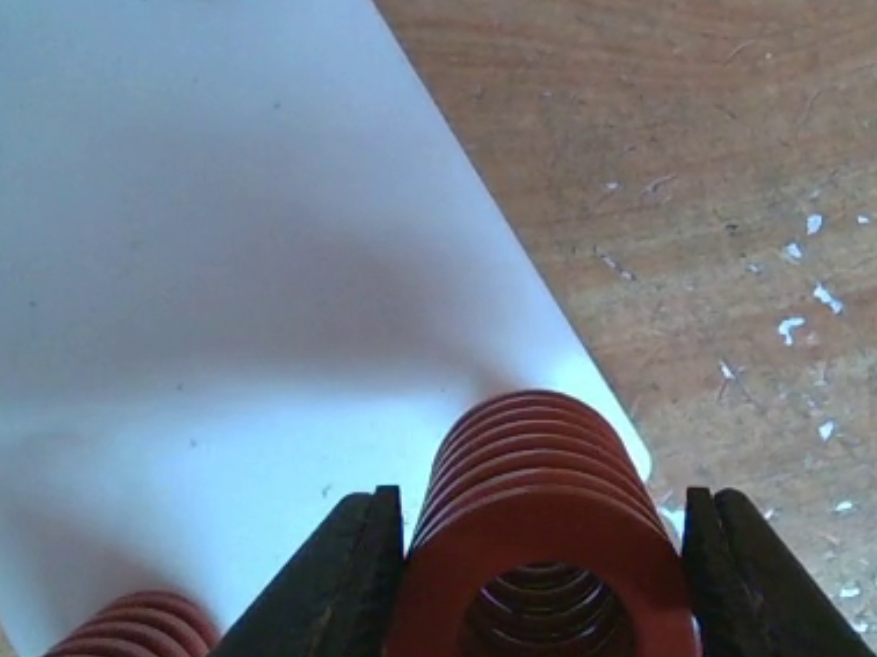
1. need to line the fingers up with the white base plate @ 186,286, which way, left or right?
left
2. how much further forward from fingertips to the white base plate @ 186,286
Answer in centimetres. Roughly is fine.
8 centimetres
